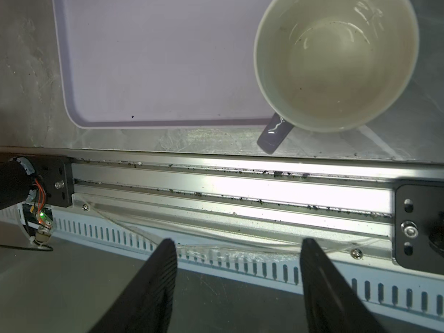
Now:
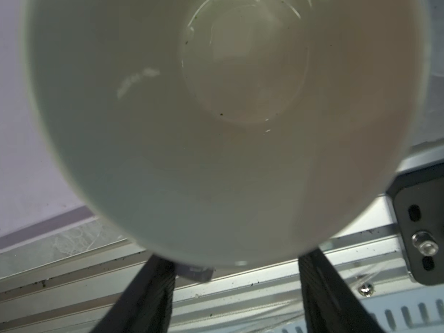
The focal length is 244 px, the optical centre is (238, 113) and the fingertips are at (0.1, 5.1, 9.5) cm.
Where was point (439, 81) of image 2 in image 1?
out of view
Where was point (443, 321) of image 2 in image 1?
[408, 309]
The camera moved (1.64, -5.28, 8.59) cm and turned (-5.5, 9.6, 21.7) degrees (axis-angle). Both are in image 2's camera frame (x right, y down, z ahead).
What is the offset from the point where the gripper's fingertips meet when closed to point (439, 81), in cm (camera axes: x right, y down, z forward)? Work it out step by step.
Same point in image 1: out of view, so can't triangulate
Depth by eye ≈ 12.8 cm
Right of the camera = (x - centre x) × depth / focal length = (439 - 238) × 12.8 / 244 = 10.5 cm
Down from the camera = (y - centre y) × depth / focal length = (81 - 113) × 12.8 / 244 = -1.7 cm
From the fingertips = (right, down, depth) - fingertips = (10.5, -1.7, 12.8) - (0.1, 5.1, 9.5) = (10.4, -6.8, 3.3) cm
Between the fingers? no
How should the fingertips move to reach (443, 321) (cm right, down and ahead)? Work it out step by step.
Same point in image 1: (408, 309)
Lens distortion: small
With the camera's turn undone = (408, 309) rotated by (5.5, -9.6, -21.7) degrees = (392, 200)
Disparity in y = 200 - 321 = -121 px
Pixels from centre = 200 - 113 = 87 px
Depth = (focal length × move down - pixels from centre × move ahead) / disparity = (244 × (-5.28) - 87 × 8.59) / (-121) = (-1288.32 - 747.33) / (-121) = -2035.65 / (-121) = 16.8 cm
Right of the camera ≈ 14.1 cm
Down from the camera ≈ 13.4 cm
From the fingertips = (right, down, depth) - fingertips = (14.1, 13.4, 16.8) - (0.1, 5.1, 9.5) = (14.0, 8.3, 7.3) cm
Between the fingers? no
